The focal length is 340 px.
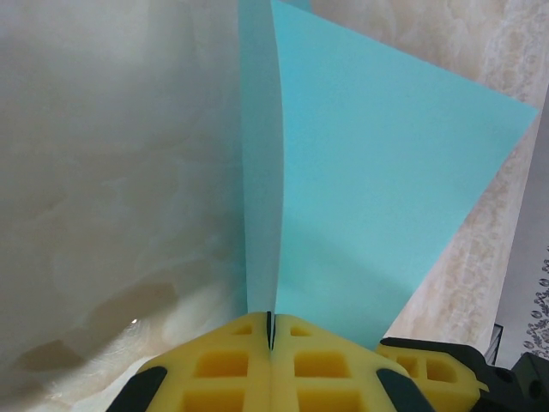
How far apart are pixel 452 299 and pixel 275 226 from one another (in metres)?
0.30

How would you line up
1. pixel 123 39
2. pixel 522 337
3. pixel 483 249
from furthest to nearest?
pixel 522 337
pixel 483 249
pixel 123 39

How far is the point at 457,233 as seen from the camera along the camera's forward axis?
0.978 feet

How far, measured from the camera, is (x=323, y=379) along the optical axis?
0.199 feet

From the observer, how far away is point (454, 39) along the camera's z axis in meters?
0.21

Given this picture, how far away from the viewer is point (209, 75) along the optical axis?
0.10 metres

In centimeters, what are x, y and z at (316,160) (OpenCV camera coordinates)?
(1.3, -1.4, 9.7)

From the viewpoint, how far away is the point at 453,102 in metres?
0.09

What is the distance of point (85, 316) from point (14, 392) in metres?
0.02

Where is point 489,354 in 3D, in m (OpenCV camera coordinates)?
(0.381, 0.252, 0.575)

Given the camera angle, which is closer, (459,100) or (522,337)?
(459,100)

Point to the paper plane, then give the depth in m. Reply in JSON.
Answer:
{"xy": [369, 190], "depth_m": 0.097}

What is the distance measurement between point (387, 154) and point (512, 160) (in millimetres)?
404

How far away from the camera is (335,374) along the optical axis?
0.07m

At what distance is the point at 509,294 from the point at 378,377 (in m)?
0.67

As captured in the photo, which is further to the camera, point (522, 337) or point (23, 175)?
point (522, 337)

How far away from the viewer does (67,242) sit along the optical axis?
78 mm

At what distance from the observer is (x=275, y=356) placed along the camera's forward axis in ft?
0.22
